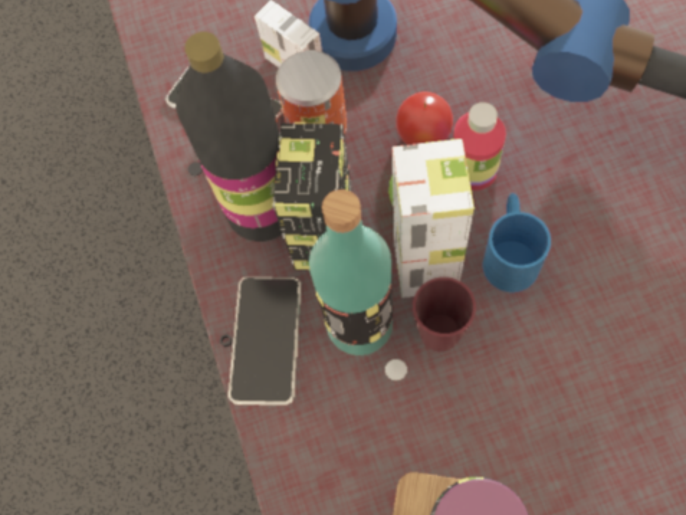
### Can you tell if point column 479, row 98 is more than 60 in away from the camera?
No

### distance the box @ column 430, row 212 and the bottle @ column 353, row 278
3.7 in

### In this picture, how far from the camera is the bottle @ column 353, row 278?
28.1 in

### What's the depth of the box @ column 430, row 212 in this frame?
28.6 in

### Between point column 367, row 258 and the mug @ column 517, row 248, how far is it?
11.5 in

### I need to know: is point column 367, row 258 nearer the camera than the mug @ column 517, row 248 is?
Yes

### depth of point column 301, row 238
34.0 in

